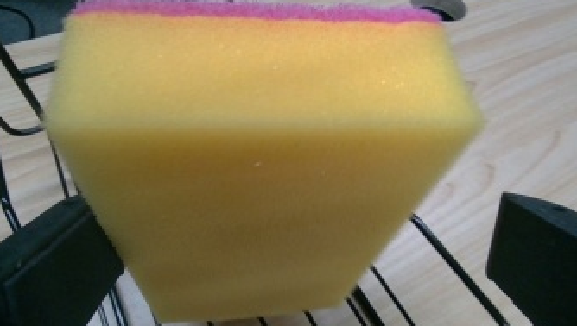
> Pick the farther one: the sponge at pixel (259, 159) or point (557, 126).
point (557, 126)
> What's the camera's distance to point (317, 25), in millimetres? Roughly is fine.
67
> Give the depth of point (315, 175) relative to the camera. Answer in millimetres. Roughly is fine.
67
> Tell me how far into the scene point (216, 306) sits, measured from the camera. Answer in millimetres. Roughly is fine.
125
